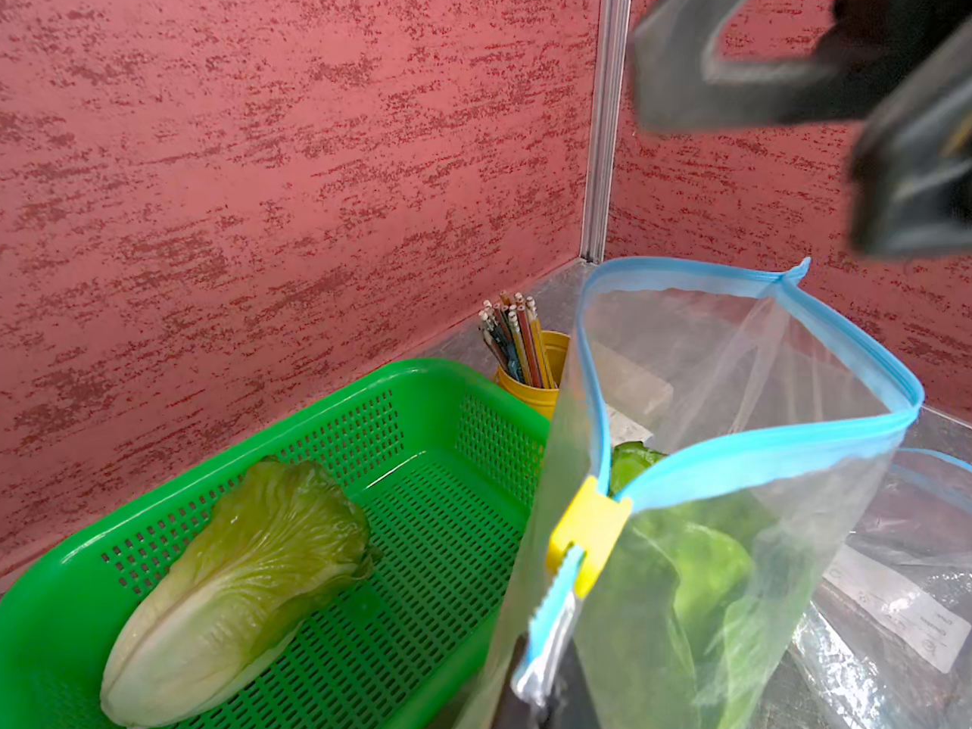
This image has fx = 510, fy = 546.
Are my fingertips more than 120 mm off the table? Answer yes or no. yes
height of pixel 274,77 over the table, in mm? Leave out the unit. 258
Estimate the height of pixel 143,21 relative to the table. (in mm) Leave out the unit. 303
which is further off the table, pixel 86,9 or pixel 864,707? pixel 86,9
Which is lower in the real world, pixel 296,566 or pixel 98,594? pixel 98,594
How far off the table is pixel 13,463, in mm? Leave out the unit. 20
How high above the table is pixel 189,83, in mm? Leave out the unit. 262
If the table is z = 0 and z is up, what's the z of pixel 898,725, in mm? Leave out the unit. 0
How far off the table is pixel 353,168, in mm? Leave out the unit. 168
